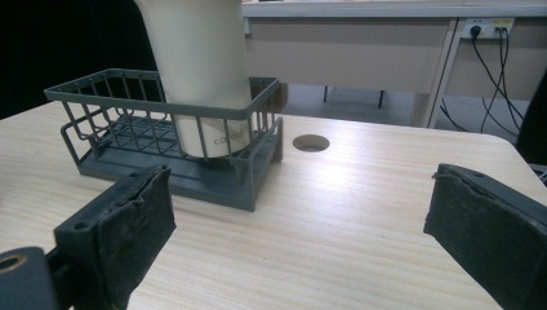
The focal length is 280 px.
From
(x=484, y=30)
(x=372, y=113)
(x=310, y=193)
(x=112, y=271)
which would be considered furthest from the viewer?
(x=372, y=113)

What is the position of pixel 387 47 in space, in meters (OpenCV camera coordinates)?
(0.554, -0.520, 1.348)

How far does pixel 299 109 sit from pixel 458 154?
1804mm

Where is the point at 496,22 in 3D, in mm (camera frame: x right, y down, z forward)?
(930, -551, 1162)

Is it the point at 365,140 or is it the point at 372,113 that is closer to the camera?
the point at 365,140

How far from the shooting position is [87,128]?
45.4cm

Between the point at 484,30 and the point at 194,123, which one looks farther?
the point at 484,30

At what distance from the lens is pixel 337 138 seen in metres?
0.394

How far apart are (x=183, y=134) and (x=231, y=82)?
69 mm

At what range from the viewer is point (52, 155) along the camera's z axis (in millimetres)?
380

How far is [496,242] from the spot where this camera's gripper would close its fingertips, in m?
0.065

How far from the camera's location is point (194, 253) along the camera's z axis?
230mm

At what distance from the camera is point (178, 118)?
0.254 metres

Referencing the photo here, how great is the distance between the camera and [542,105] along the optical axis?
3.398ft

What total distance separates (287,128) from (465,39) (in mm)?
1254

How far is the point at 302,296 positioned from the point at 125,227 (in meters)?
0.162

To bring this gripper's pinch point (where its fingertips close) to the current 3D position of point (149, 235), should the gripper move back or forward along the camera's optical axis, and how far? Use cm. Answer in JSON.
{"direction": "back", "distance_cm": 3.6}

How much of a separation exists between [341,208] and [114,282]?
0.766ft

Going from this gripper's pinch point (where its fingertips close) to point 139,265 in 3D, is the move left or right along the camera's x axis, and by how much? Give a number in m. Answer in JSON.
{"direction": "left", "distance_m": 0.043}

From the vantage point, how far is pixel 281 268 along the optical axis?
216 millimetres

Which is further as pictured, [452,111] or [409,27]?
[452,111]

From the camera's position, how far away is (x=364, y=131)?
1.355ft

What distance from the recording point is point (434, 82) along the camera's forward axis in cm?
136.5

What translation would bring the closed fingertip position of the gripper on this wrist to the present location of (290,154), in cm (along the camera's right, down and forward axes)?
(1.4, -0.7, 24.9)

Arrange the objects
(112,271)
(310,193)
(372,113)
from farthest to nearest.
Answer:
1. (372,113)
2. (310,193)
3. (112,271)

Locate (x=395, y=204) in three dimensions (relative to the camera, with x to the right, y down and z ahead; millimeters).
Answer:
(120, 49, 274)

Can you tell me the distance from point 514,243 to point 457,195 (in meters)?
0.018
